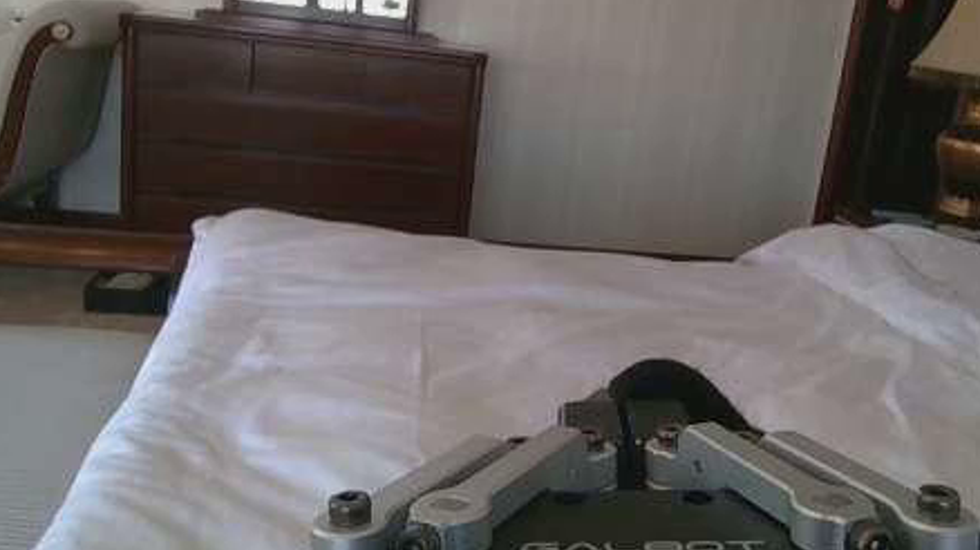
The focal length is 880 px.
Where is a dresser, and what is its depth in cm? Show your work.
Pixel: (274, 112)
Opposite edges: (125, 119), (478, 125)
Apparent size = √((478 - 125)² + (125 - 119)²) = 353 px
Physical size ≈ 114.2 cm
Depth = focal length × physical size / apparent size = 880 × 114.2 / 353 = 284.7 cm
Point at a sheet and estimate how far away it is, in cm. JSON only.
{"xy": [327, 356], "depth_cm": 102.8}
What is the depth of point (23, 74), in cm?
250.0
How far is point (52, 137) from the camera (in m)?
2.771
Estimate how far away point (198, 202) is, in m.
2.937
